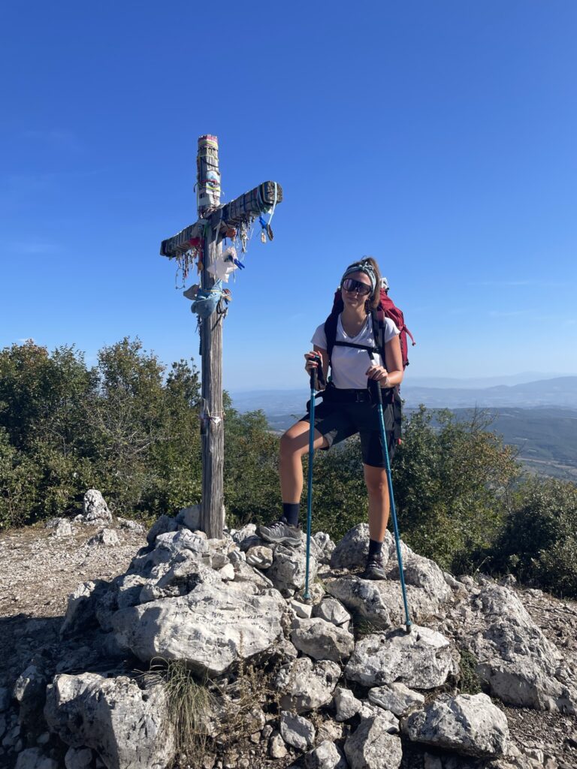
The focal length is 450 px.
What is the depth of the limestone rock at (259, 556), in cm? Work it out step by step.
Edge pixels: (245, 557), (273, 557)
Actual size ≈ 27.0 cm
Size in pixels = 273 - 245 = 28 px
Depth = focal length · actual size / size in pixels = 450 · 27.0 / 28 = 433.9 cm
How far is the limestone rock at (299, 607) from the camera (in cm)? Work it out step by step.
Edge pixels: (286, 602), (312, 610)
Actual size ≈ 23.8 cm
Size in pixels = √((312 - 286)² + (610 - 602)²) = 27 px
Depth = focal length · actual size / size in pixels = 450 · 23.8 / 27 = 396.7 cm
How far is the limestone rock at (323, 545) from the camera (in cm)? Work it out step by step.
Edge pixels: (323, 532), (323, 563)
Actual size ≈ 37.8 cm
Size in pixels = 563 - 532 = 31 px
Depth = focal length · actual size / size in pixels = 450 · 37.8 / 31 = 548.7 cm
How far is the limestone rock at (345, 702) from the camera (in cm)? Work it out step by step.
Edge pixels: (341, 687), (341, 722)
Actual size ≈ 26.1 cm
Size in pixels = 722 - 687 = 35 px
Depth = focal length · actual size / size in pixels = 450 · 26.1 / 35 = 335.6 cm
